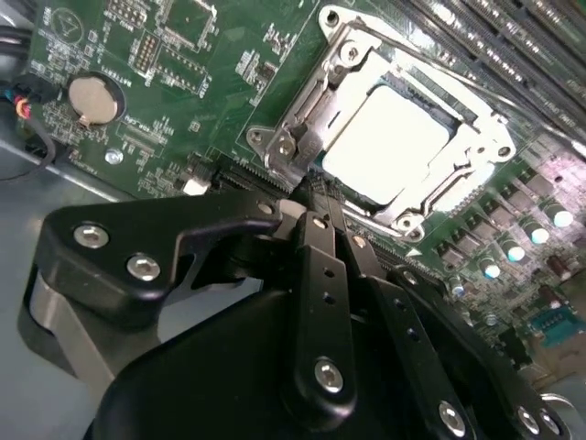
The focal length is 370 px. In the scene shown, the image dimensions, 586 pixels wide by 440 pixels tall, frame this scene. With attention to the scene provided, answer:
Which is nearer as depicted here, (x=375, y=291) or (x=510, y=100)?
(x=375, y=291)

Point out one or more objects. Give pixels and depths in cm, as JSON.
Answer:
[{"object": "cpu cover", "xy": [343, 87], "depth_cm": 14.1}]

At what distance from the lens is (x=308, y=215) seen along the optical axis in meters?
0.121

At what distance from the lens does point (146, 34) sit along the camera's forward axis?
0.461 ft

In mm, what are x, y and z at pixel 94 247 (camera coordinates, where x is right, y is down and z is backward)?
(-37, 5, -68)

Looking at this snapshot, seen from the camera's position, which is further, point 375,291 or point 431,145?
point 431,145

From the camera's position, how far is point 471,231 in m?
0.178

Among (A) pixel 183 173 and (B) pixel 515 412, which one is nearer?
(B) pixel 515 412

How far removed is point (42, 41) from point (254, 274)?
0.129 metres

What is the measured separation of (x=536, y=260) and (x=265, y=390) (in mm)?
187

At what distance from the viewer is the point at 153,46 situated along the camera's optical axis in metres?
0.143

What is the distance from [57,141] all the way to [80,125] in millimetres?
16

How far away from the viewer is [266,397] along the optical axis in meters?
0.062

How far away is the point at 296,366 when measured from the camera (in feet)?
0.202

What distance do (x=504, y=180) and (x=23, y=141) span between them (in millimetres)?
223

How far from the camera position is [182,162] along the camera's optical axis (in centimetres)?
17.1

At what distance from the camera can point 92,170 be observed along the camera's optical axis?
17.6 centimetres

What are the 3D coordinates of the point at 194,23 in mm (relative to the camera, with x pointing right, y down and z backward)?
(-37, -74, -138)
